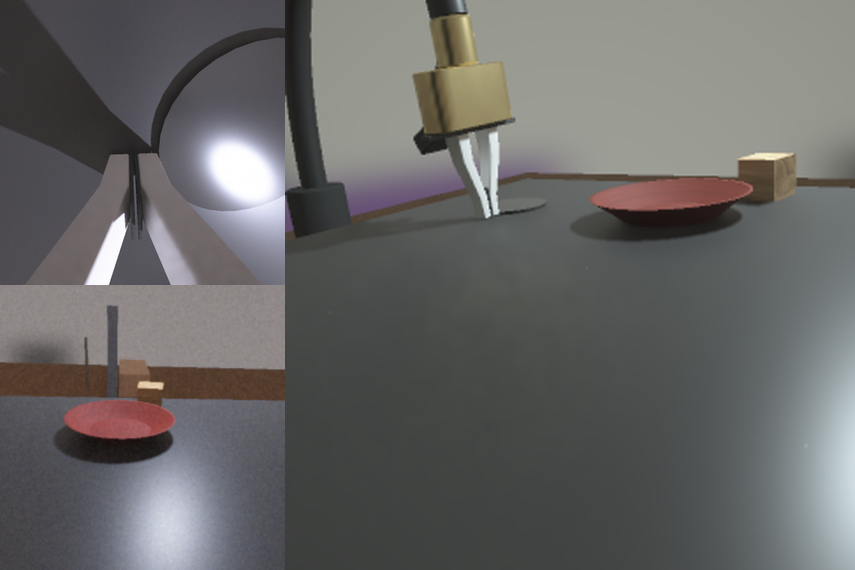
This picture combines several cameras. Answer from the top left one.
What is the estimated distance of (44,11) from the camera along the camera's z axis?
6.6 centimetres

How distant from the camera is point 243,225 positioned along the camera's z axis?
0.128 meters

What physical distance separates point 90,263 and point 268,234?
13.2 centimetres

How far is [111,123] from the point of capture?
3.42 inches

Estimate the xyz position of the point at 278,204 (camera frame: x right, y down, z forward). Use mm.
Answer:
(79, 36, 122)

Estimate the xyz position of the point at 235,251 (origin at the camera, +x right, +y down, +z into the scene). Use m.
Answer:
(0.062, 0.073, 0.139)

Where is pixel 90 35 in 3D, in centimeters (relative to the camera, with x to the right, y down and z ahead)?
(-1.9, -3.9, 7.1)

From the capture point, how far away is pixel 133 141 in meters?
0.092

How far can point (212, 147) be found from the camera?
9.4cm

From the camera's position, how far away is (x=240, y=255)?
5.57 inches

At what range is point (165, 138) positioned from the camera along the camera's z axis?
8.9 centimetres

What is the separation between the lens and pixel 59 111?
8.2 centimetres

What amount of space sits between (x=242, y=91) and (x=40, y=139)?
0.290ft

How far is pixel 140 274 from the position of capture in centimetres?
14.0
